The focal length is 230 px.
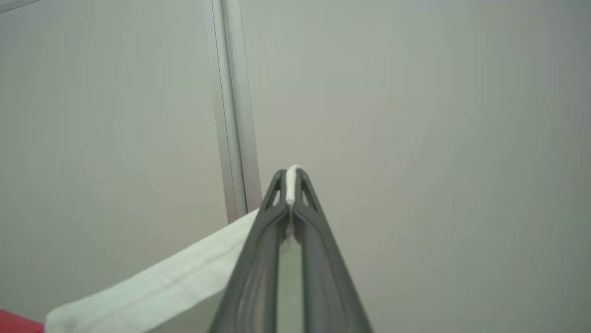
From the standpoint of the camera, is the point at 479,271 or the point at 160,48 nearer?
the point at 479,271

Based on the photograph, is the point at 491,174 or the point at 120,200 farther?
the point at 120,200

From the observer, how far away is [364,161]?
1.337ft

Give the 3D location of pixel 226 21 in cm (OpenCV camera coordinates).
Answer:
(-13.7, -28.6, 45.0)

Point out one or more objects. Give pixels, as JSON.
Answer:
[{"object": "white sleeve", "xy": [161, 284]}]

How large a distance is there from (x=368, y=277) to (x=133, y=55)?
25.52 inches

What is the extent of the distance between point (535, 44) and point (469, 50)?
0.388 ft

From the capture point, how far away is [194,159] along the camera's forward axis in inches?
18.05

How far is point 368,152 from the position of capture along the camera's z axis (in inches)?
16.01

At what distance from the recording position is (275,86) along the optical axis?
426 mm

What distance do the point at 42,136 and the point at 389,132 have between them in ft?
2.344

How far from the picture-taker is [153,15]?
1.535ft

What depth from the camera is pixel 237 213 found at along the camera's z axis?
1.490 ft

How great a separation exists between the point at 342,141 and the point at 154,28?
460mm

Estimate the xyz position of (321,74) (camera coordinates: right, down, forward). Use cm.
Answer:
(5.0, -16.3, 41.4)

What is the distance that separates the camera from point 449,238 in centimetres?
39.1

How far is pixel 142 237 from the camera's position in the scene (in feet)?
1.481
